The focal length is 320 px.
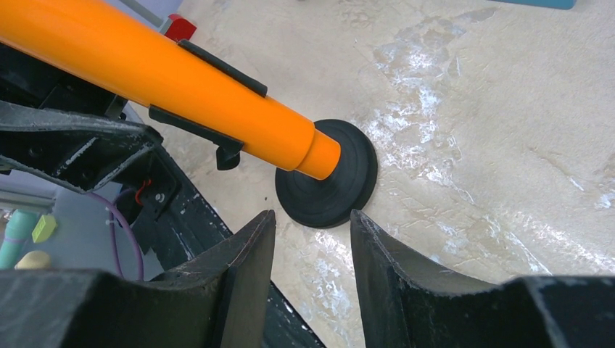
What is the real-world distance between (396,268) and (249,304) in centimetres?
4.5

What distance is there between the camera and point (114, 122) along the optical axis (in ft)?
0.565

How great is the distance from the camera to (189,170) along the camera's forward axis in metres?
0.463

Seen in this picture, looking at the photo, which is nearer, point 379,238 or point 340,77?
point 379,238

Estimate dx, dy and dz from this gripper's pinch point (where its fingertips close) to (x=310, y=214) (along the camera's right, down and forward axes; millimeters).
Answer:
(-1, 10, 167)

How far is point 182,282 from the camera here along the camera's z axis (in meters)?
0.065

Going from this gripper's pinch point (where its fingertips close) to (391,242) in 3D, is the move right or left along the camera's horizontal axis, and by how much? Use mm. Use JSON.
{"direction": "right", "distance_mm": 27}

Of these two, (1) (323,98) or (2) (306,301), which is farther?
(1) (323,98)

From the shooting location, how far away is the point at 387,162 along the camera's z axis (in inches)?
11.73

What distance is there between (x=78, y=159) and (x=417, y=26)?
0.315 metres

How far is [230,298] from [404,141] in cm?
25.3

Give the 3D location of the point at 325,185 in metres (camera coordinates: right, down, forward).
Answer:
(0.012, 0.007, 0.312)

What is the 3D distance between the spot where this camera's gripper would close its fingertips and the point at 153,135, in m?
0.106

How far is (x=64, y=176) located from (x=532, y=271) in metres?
0.319

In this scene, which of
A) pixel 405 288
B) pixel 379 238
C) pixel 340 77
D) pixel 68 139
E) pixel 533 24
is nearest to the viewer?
pixel 405 288

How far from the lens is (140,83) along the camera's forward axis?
12.9 cm

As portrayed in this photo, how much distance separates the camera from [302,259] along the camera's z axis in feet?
1.053

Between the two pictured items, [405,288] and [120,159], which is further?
[120,159]

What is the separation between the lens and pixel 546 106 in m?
0.239

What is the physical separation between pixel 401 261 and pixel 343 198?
8.42 inches

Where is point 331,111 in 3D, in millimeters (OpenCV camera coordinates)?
(20, -74, 350)

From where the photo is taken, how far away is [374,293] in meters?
0.089

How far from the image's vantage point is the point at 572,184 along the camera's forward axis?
218mm

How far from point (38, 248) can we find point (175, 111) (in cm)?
75.3

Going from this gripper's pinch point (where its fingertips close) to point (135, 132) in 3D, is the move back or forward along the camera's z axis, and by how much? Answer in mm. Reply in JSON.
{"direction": "forward", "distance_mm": 24}

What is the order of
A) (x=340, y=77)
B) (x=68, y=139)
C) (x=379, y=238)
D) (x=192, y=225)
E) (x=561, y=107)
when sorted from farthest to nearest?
1. (x=192, y=225)
2. (x=340, y=77)
3. (x=561, y=107)
4. (x=68, y=139)
5. (x=379, y=238)

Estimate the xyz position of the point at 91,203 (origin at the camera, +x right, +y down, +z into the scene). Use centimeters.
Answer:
(-42.2, 4.7, 59.2)
